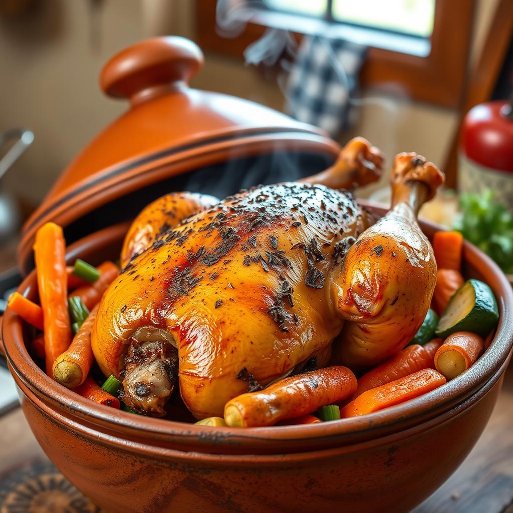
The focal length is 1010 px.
Give me the depth of the green onion piece at (x=77, y=310).
82.0 cm
Roughly how far is the tagine lid at (x=164, y=134) from pixel (x=372, y=371) in the actual scene?
29.6 cm
Of the checkered cloth and pixel (x=350, y=268), which is a longer way from the camera?
the checkered cloth
Can you tell if the carrot at (x=52, y=290) is more than 190 cm away from the camera?
no
